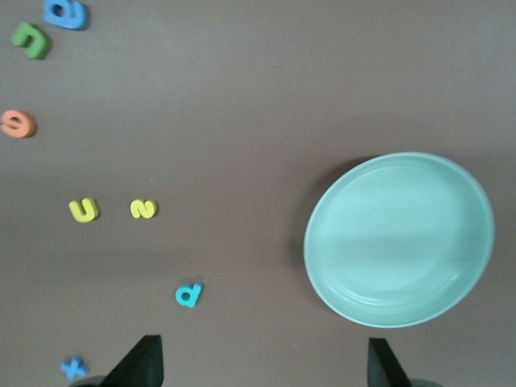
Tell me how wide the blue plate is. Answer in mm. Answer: 196 millimeters
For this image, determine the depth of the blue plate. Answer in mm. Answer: 381 millimeters
